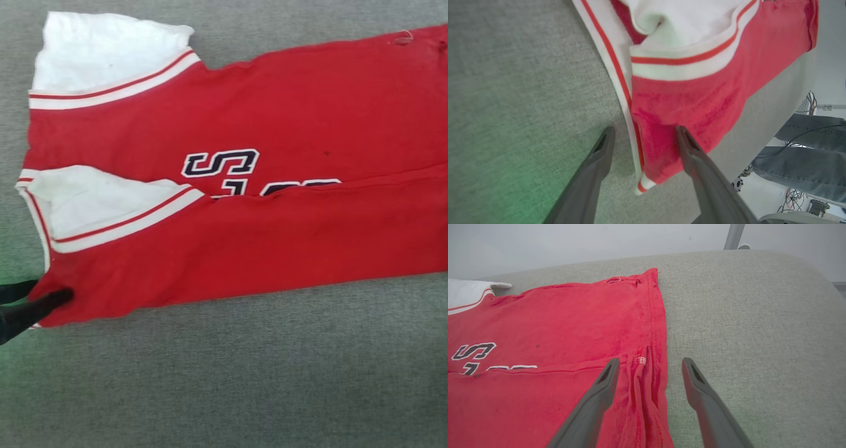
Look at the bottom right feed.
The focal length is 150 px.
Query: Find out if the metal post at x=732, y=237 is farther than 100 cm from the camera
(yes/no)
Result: No.
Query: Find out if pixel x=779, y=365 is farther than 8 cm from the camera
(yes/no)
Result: Yes.
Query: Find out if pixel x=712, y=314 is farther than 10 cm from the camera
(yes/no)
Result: Yes.
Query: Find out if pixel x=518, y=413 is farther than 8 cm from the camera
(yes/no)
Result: Yes.
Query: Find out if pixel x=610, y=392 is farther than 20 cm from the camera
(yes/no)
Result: No.
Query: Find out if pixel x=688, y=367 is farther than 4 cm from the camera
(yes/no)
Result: Yes.
